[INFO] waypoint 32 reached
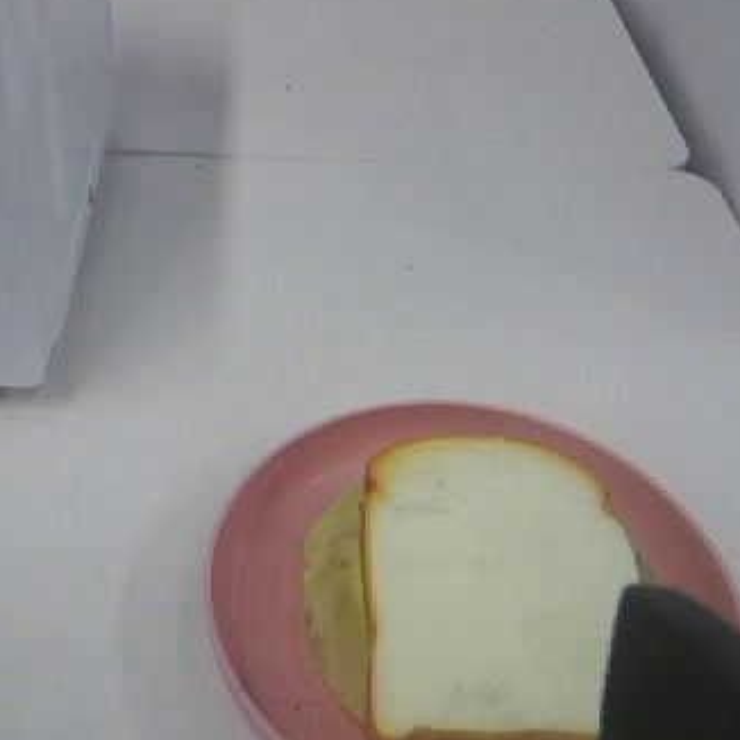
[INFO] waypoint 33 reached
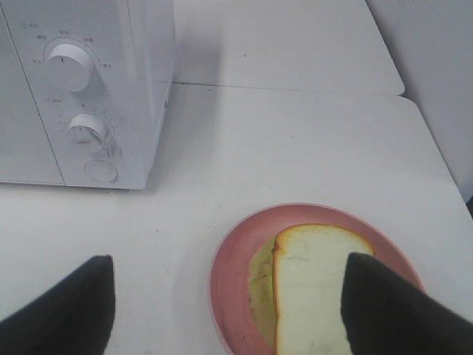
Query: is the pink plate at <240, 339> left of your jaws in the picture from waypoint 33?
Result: No.
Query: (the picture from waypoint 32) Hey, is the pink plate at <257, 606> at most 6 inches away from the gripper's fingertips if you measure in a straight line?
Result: No.
